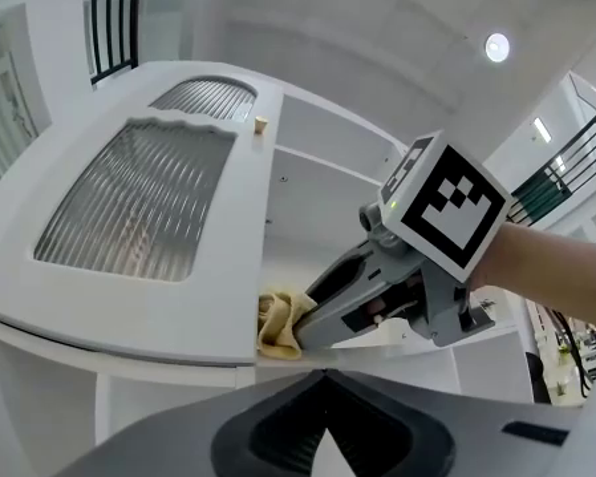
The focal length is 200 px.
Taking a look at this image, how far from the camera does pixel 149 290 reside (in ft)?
0.456

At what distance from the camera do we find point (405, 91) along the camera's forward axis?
2.717 meters

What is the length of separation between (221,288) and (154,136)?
256 millimetres

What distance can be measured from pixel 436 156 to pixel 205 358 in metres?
0.196

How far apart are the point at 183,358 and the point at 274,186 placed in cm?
33.2

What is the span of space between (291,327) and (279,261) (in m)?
0.340

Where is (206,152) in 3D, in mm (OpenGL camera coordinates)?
(-125, 120, -260)

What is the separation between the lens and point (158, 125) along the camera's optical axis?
0.869ft

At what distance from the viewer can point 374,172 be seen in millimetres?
698

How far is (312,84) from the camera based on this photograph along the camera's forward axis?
9.221 ft

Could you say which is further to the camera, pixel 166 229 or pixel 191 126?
pixel 191 126

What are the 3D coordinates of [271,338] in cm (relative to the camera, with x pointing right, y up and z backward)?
(-2.5, -8.7, -16.2)

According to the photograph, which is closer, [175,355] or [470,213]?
[470,213]

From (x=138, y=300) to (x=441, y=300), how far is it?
0.721 ft

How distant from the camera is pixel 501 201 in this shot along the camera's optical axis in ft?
0.275

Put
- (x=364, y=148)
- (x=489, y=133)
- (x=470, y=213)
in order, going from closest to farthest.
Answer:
(x=470, y=213), (x=364, y=148), (x=489, y=133)

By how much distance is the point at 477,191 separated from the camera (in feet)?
0.282

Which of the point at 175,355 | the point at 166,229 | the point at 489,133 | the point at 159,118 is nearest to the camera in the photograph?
the point at 175,355

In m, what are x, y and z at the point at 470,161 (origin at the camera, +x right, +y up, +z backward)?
(0.092, 0.046, -0.085)

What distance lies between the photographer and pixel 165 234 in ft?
0.577

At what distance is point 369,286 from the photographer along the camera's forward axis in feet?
0.403

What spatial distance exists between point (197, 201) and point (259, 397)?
0.199 metres

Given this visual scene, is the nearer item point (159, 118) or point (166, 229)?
point (166, 229)
